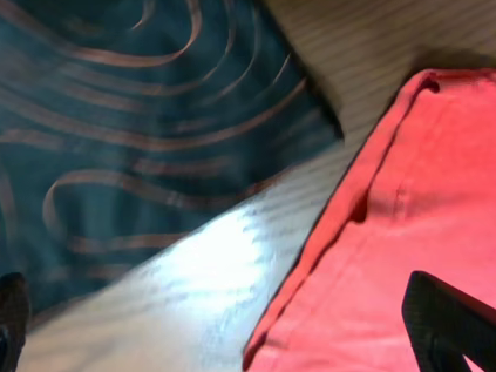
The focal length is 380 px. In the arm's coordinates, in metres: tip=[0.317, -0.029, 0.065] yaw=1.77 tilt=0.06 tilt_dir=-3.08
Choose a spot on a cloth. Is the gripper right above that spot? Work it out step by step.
Cloth: at (460, 202)
Spot straight below the gripper: (212, 175)
Gap right in the image ≈ 0.112 m
Gap up in the image ≈ -0.011 m
Image right, in the arm's axes = (cos(yaw), sin(yaw)) = (cos(1.77), sin(1.77)) = (-0.198, 0.980)
Image up, in the arm's axes = (-sin(yaw), cos(yaw)) = (-0.980, -0.198)
Move = gap right * image right + gap up * image up = 0.112 * (-0.198, 0.980) + (-0.011) * (-0.980, -0.198) = (-0.011, 0.112) m
New position = tip + move = (0.317, -0.029) + (-0.011, 0.112) = (0.306, 0.083) m
Length of the move = sqrt((-0.011)^2 + 0.112^2) = 0.113 m
Lined up (within 0.02 m)? 0.113 >= 0.02, so no
